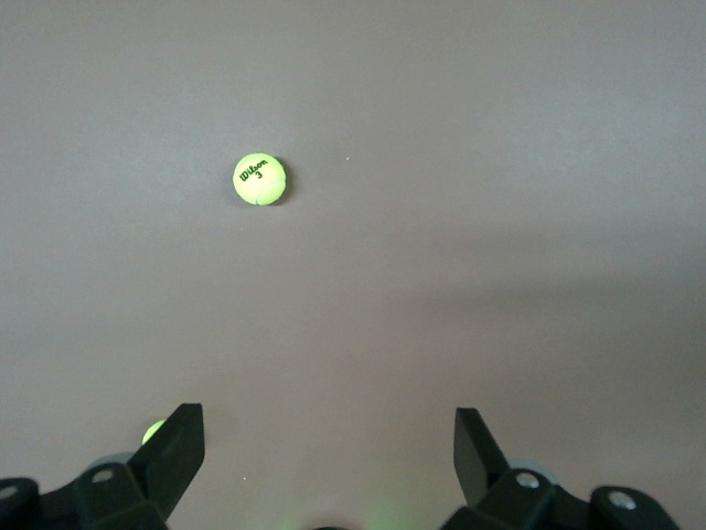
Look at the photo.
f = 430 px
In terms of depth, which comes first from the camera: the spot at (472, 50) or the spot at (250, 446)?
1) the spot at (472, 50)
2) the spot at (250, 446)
1) the spot at (472, 50)
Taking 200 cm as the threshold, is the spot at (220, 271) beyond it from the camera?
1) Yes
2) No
2) No
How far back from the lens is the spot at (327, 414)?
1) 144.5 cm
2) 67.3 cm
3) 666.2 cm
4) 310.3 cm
2) 67.3 cm
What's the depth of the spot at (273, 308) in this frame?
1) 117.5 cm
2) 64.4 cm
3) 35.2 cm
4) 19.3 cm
2) 64.4 cm
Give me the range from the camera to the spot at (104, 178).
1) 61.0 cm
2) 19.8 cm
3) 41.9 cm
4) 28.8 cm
1) 61.0 cm
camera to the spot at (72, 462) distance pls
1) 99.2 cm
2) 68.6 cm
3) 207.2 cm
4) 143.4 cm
2) 68.6 cm
